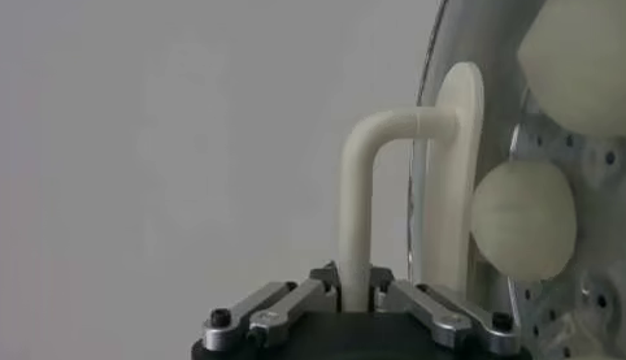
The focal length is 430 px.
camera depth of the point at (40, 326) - 21.9 inches
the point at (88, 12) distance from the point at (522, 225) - 19.7 inches
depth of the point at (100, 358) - 22.3 inches
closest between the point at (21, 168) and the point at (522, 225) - the point at (522, 225)
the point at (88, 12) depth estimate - 19.3 inches
